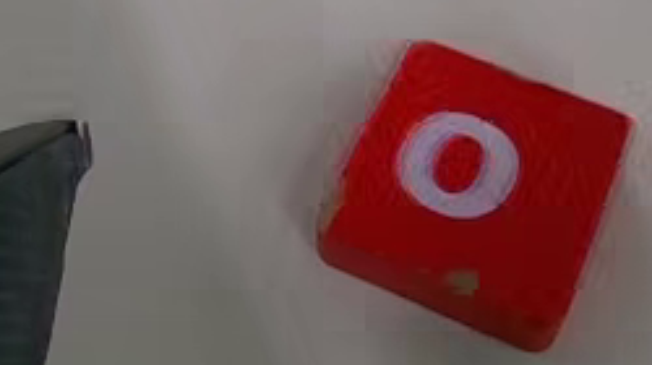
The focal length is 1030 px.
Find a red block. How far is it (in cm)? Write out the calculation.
Position in the image: (468, 204)
Endpoints: (355, 149), (594, 239)
Span in the image = √((594 − 355)² + (239 − 149)²) = 255 px
Real span ≈ 2.9 cm
Distance from the camera = focal length × real span / span in the image = 1030 × 2.9 / 255 = 11.7 cm
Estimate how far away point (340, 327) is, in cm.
12.1
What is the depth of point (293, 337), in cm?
12.0
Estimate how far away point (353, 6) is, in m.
0.139
